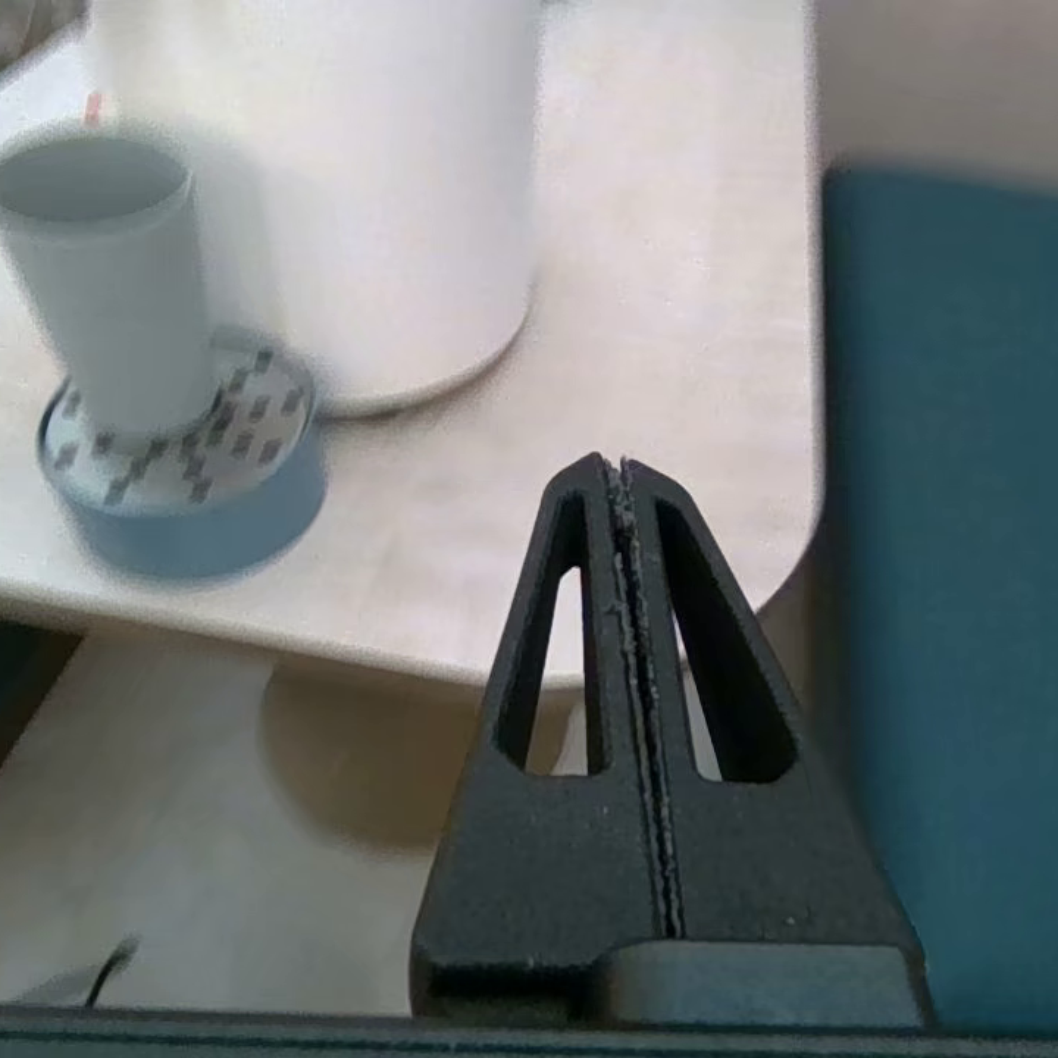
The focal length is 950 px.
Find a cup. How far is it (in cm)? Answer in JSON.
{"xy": [87, 188], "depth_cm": 38.3}
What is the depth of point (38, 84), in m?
0.750
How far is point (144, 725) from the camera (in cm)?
116.9
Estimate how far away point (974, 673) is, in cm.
74.6
